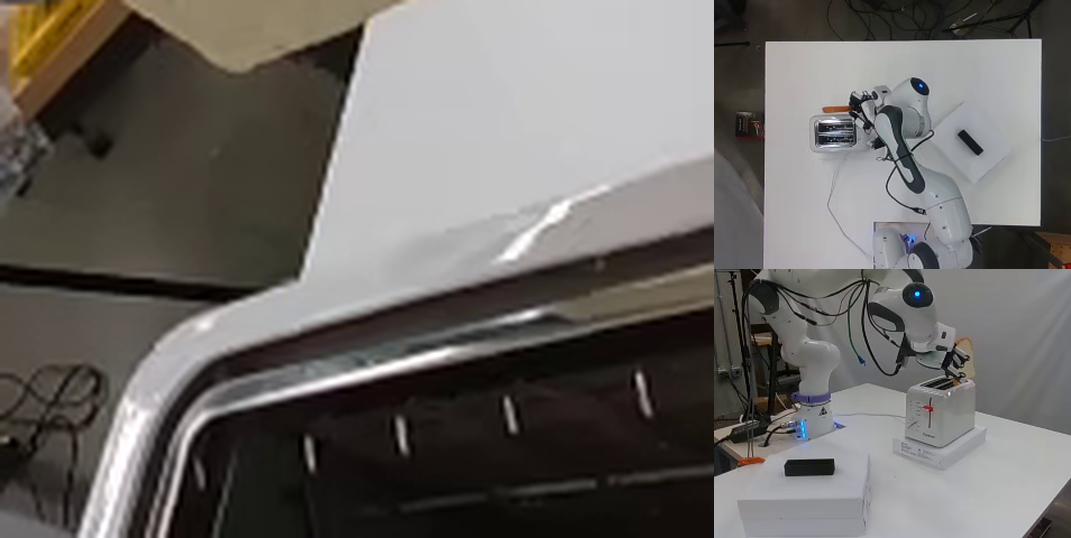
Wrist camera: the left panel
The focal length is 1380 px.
Query: Of the point at [388, 257] and the point at [297, 235], which lies nearer to the camera?
Result: the point at [388, 257]
Query: Depth estimate for the point at [248, 198], please. A rough figure will do.
Result: 2467 mm
Query: Camera-to-point at [661, 93] range? A rough figure will do.
Result: 557 mm
Query: I'm trying to tell which is farther from the camera, the point at [539, 261] or the point at [84, 385].
Result: the point at [84, 385]
